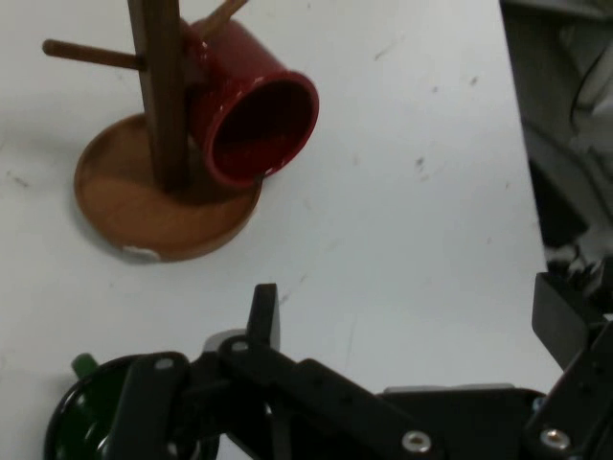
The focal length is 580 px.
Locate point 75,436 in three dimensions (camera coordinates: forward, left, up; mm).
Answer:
(323, 128, -115)

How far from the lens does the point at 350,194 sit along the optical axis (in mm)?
514

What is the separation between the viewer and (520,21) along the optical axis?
1.552m

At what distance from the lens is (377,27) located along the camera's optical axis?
0.641 metres

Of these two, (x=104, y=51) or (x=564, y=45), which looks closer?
(x=104, y=51)

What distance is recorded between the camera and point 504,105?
60.1cm

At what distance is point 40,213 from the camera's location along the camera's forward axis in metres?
0.464

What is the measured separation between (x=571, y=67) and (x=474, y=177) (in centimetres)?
112.9

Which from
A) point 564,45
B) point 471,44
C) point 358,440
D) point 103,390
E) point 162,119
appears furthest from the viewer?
point 564,45

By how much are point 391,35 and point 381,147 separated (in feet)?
0.528

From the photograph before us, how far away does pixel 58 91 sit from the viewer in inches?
20.97

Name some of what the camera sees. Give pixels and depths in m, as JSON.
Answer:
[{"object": "green mug", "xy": [90, 412], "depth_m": 0.331}]

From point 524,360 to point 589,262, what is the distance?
0.822m

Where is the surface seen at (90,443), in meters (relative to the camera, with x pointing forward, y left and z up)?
(0.331, 0.122, -0.121)

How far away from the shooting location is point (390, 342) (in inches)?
17.44

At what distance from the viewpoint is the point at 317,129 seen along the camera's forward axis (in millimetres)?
550

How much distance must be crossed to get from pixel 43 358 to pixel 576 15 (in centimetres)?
151.8

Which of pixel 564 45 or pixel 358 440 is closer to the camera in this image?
pixel 358 440
